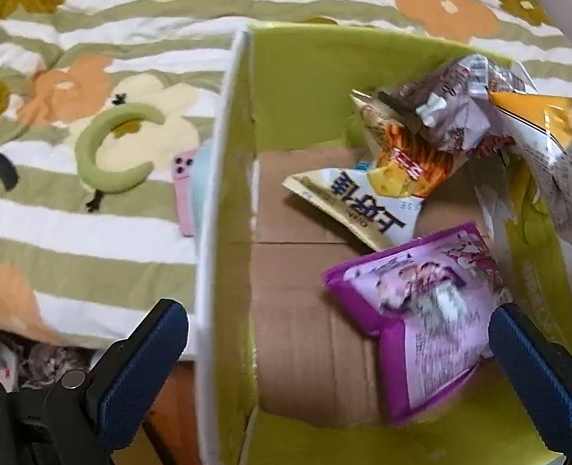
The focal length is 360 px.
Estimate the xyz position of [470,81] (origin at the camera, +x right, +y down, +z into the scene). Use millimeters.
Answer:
(120, -99, 198)

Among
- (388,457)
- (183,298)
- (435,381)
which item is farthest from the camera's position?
(183,298)

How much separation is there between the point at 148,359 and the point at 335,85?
261mm

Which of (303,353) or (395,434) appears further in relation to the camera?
(303,353)

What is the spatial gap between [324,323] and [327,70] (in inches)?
7.94

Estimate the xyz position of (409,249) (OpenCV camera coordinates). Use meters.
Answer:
(0.087, 0.012, 0.245)

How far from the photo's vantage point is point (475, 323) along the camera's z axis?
216 mm

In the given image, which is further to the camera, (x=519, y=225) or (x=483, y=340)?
(x=519, y=225)

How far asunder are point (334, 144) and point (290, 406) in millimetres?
232

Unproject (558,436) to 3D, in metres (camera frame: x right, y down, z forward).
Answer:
(0.061, 0.051, 0.056)

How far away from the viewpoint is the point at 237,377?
200 millimetres

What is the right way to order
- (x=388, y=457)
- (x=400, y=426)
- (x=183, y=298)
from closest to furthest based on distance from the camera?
(x=388, y=457), (x=400, y=426), (x=183, y=298)

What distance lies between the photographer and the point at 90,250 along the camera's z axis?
1.682 ft

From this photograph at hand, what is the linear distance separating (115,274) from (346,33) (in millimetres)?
458

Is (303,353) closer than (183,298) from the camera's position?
Yes

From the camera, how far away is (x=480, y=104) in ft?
0.660

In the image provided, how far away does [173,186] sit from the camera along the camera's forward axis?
55.0cm

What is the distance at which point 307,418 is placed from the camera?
24.0cm

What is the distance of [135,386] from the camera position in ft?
0.271

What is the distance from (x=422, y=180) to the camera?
24.8 centimetres

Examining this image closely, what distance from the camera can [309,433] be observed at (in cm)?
21.9

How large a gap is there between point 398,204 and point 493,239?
13.0cm

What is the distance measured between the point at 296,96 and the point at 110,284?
40.0 centimetres
